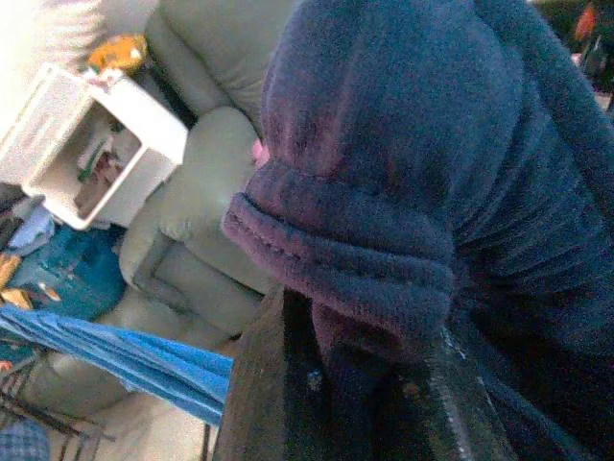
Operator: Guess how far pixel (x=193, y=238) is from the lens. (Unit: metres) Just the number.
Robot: 0.963
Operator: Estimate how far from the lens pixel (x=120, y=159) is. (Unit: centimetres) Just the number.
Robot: 106.2
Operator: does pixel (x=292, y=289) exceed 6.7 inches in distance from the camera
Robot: no
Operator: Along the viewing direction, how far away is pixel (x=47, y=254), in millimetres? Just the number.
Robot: 1017
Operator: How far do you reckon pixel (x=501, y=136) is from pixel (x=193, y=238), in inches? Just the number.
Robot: 37.6
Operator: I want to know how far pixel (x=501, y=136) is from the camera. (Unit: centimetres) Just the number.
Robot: 6.5
